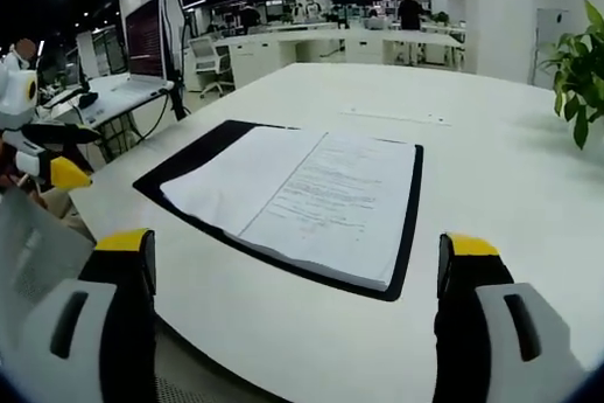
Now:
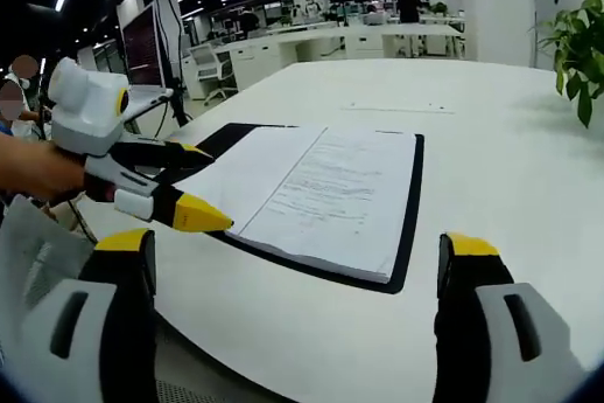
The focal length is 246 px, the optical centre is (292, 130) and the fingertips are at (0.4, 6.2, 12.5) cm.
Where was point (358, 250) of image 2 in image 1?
[358, 258]
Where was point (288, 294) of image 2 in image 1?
[288, 298]
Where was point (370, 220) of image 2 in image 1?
[370, 228]
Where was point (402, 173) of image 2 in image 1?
[402, 183]
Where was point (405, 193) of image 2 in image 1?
[404, 203]
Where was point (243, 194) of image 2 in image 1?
[243, 195]
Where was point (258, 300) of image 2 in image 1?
[257, 303]
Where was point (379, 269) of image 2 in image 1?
[378, 277]
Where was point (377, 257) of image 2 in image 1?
[376, 265]
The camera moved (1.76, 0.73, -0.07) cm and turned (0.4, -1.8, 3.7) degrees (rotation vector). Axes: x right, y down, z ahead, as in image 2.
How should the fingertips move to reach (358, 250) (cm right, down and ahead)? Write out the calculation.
In image 1: (358, 258)
Lens distortion: too large to triangulate
Estimated depth ≈ 22.9 cm
Right of the camera ≈ 6.9 cm
Down from the camera ≈ 12.5 cm
Offset = (right, down, depth) − fingertips = (6.9, 12.5, 22.9) − (0.4, 6.2, 12.5) = (6.5, 6.3, 10.4) cm
Would the fingertips close on that exact spot? no
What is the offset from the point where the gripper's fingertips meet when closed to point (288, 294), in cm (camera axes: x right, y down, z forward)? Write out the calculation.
In image 1: (288, 298)
Lens distortion: too large to triangulate
Estimated depth ≈ 20.8 cm
Right of the camera ≈ -0.4 cm
Down from the camera ≈ 16.5 cm
Offset = (right, down, depth) − fingertips = (-0.4, 16.5, 20.8) − (0.4, 6.2, 12.5) = (-0.8, 10.3, 8.3) cm
Would the fingertips close on that exact spot? no
